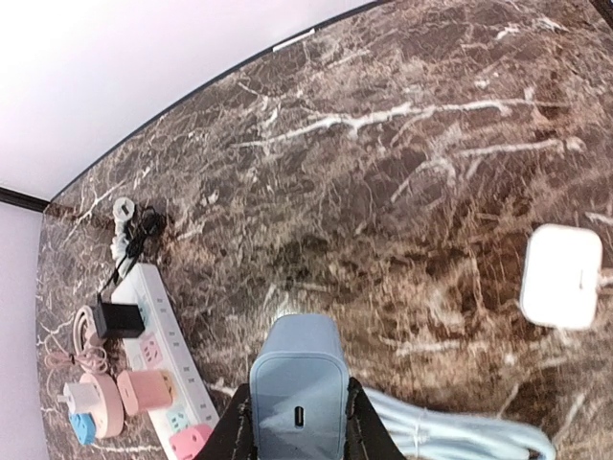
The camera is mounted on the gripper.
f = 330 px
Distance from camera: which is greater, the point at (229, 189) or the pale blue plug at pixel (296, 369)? the point at (229, 189)
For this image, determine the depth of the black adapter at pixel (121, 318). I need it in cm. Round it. 31 centimetres
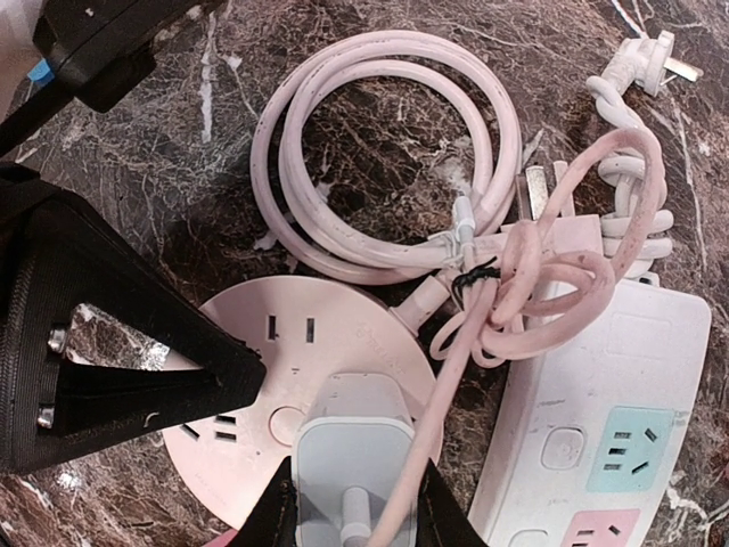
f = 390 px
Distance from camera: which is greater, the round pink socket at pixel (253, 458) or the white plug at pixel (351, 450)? the round pink socket
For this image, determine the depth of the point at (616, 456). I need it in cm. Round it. 11 centimetres
